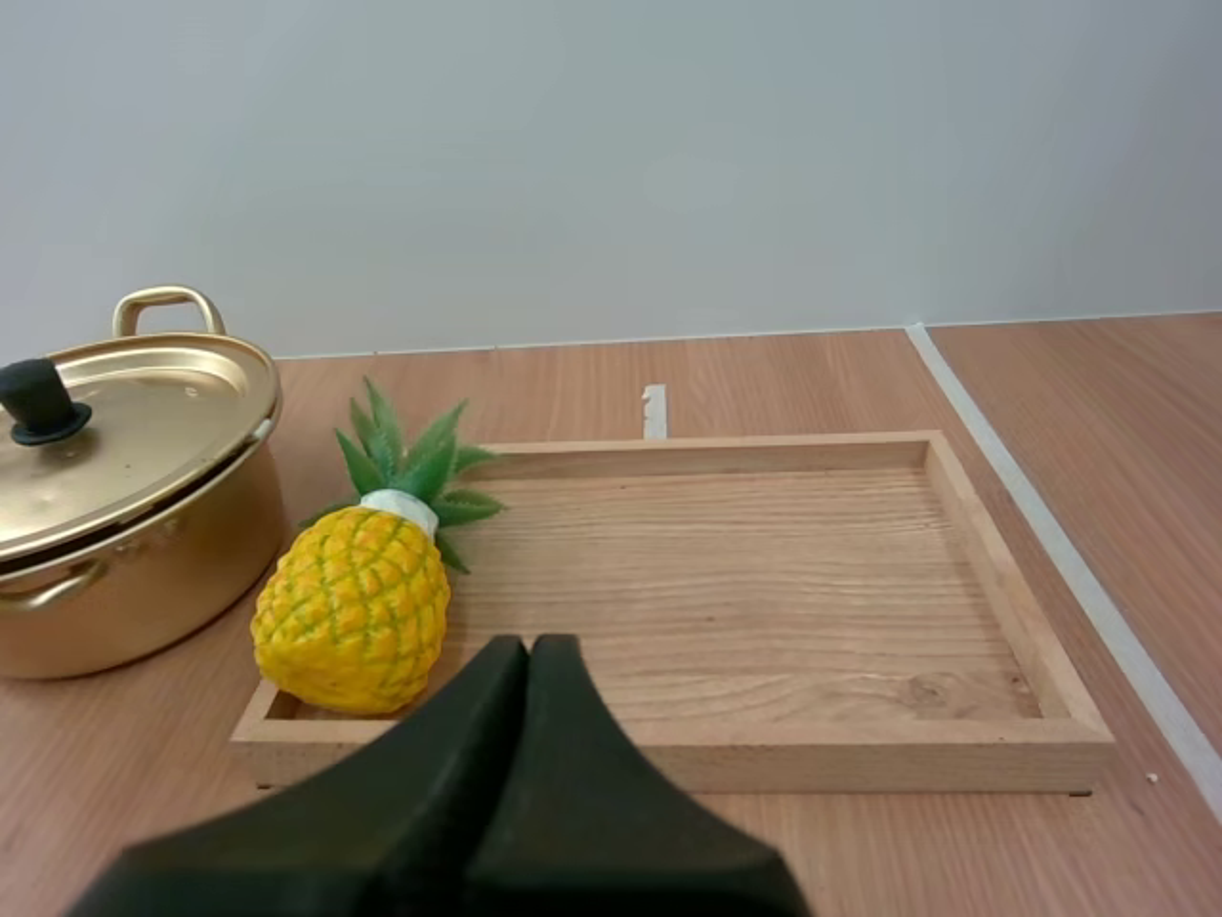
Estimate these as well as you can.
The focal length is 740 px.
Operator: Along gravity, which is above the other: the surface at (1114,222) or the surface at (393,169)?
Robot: the surface at (393,169)
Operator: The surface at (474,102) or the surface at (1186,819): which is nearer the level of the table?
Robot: the surface at (1186,819)
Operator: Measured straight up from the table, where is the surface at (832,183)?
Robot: 9.3 centimeters
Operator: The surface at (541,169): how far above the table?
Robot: 11.1 centimeters
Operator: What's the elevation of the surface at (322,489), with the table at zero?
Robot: 0.0 centimeters
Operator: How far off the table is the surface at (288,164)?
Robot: 12.4 centimeters
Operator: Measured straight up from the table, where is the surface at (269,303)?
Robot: 4.0 centimeters
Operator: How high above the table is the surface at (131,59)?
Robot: 18.2 centimeters
